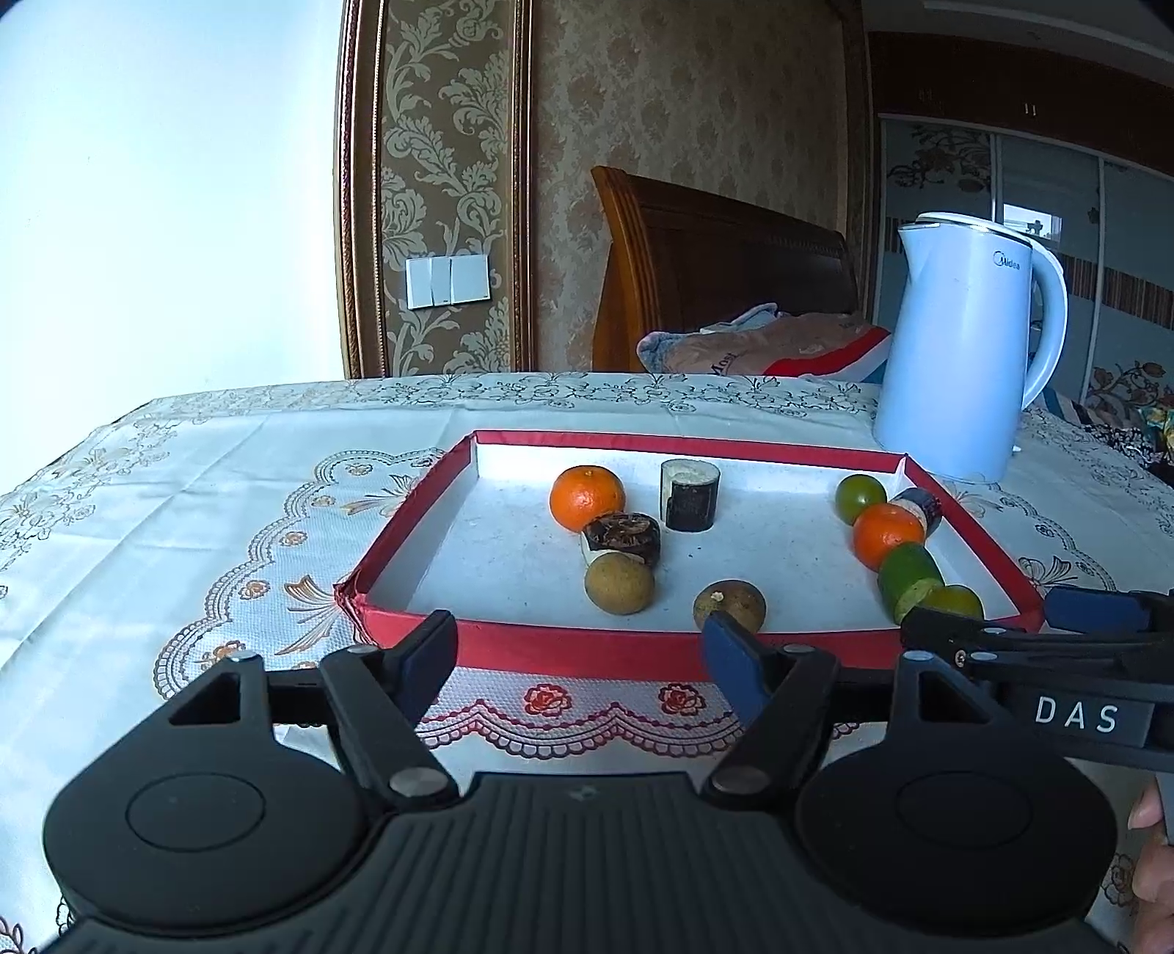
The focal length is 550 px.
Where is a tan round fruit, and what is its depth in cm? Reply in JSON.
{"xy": [617, 581], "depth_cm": 24.1}
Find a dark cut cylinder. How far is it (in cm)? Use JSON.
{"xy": [687, 481], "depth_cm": 30.6}
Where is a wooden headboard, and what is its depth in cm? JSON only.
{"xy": [690, 260], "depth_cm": 134.2}
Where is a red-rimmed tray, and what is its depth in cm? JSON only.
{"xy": [475, 544], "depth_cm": 30.3}
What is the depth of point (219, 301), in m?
0.698
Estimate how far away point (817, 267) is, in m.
2.043
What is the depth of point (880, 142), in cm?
271.2
